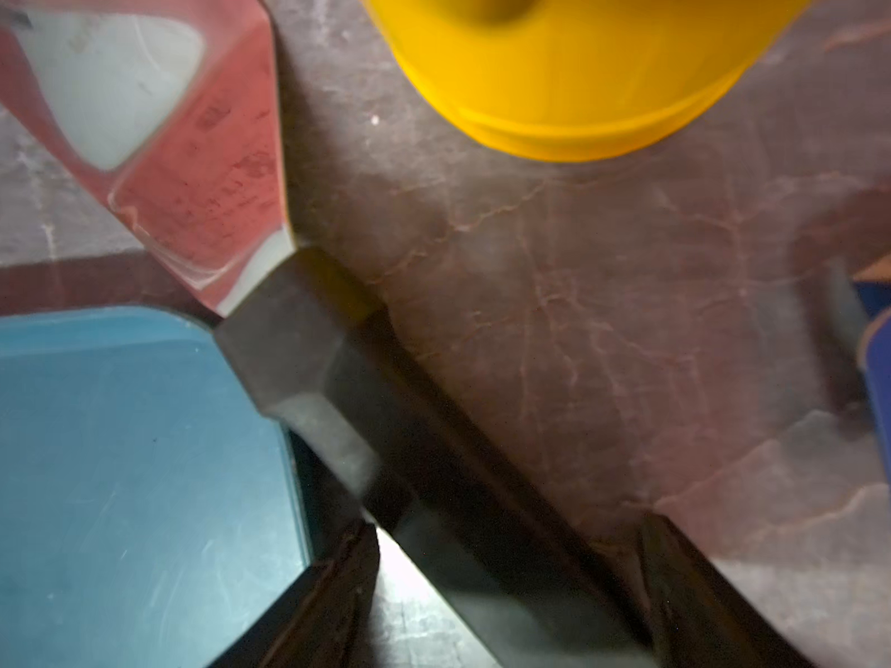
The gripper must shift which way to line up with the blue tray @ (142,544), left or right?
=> left
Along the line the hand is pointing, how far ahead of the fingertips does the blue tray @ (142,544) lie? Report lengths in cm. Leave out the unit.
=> 0.6
